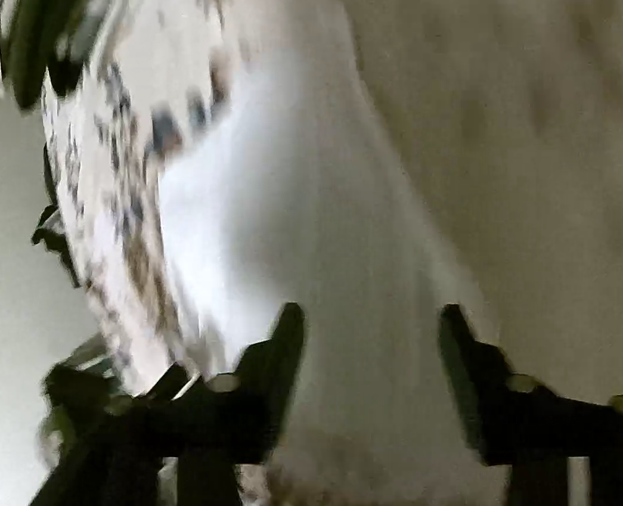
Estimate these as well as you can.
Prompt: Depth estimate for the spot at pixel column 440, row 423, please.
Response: Close to 8.1 in.

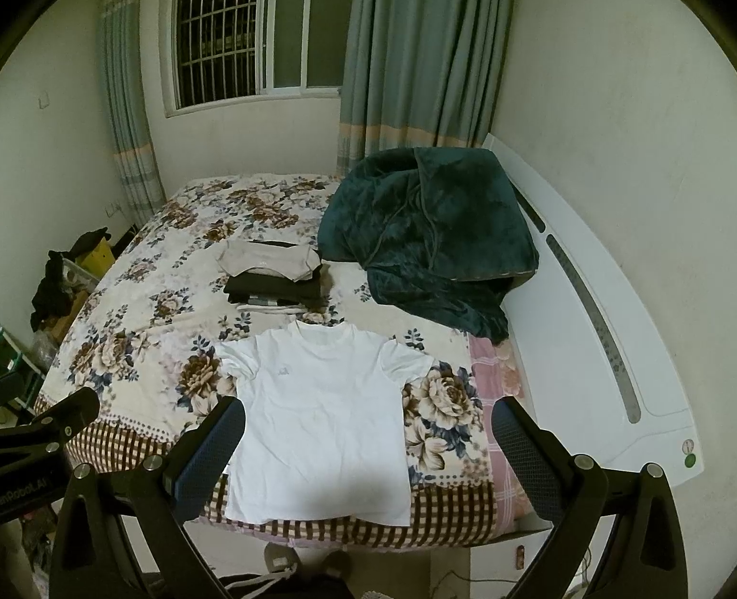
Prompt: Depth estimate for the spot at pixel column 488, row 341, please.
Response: Close to 35.4 in.

